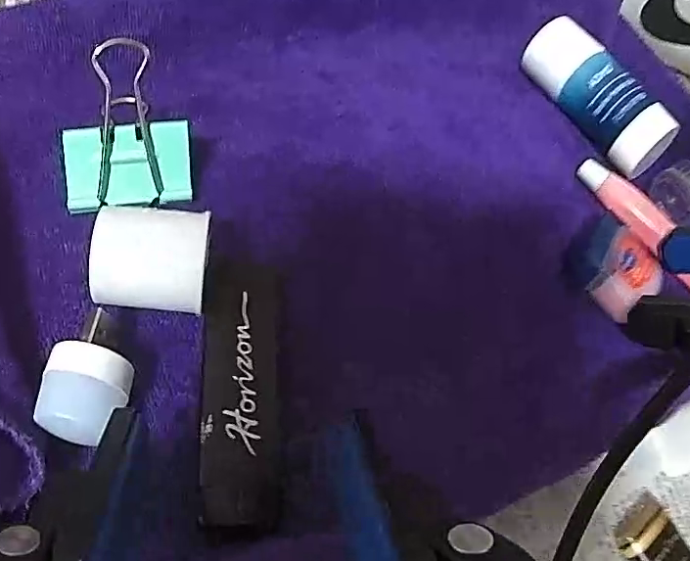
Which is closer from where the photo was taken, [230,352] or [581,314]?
[230,352]

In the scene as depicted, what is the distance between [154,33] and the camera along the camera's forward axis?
0.21m

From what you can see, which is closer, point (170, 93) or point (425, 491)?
point (425, 491)

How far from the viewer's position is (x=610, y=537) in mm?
173

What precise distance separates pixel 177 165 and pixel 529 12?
0.21 m

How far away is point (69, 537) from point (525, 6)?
0.996 ft

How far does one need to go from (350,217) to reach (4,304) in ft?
0.38

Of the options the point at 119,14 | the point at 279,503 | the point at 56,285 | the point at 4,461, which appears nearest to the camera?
the point at 4,461

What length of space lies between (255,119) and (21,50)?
94 mm

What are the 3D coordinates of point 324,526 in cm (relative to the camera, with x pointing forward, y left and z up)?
(15.0, 0.4, -6.5)

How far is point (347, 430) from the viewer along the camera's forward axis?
11.4 cm

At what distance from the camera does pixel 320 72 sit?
242 millimetres

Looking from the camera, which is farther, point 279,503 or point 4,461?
point 279,503

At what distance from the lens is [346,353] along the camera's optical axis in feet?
0.59

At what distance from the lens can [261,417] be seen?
0.15 metres

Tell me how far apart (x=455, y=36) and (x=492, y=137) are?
0.203 ft

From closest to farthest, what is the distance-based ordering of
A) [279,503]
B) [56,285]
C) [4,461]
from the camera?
[4,461], [279,503], [56,285]

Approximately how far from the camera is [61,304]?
0.542 feet

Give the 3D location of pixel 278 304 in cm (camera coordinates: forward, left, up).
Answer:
(17.3, 1.9, -0.7)

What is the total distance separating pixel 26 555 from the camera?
6.6cm

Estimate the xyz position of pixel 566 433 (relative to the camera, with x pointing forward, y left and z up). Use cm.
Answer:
(18.4, -7.4, -4.9)

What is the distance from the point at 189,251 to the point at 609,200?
175 mm

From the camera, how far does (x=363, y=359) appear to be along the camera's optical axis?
0.18 meters
